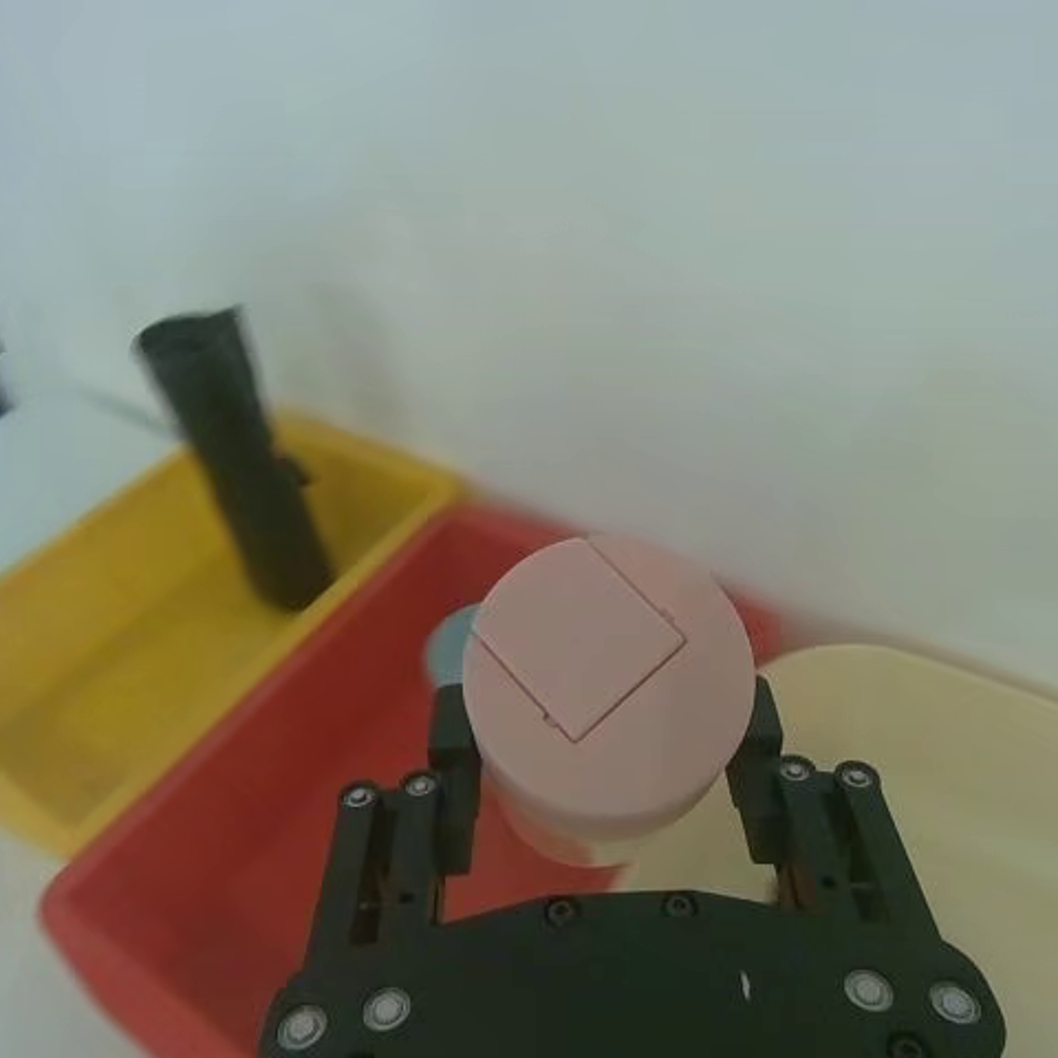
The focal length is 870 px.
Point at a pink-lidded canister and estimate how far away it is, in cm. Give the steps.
Position in the image: (609, 662)
Opposite edges: (490, 775), (723, 593)
Apparent size = sqrt((723 - 490)^2 + (775 - 593)^2) = 296 px
True size: about 5.3 cm
Distance from the camera = focal length * true size / apparent size = 870 * 5.3 / 296 = 15.6 cm
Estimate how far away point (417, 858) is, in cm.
13.6
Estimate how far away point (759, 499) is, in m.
0.343
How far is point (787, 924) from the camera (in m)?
0.111
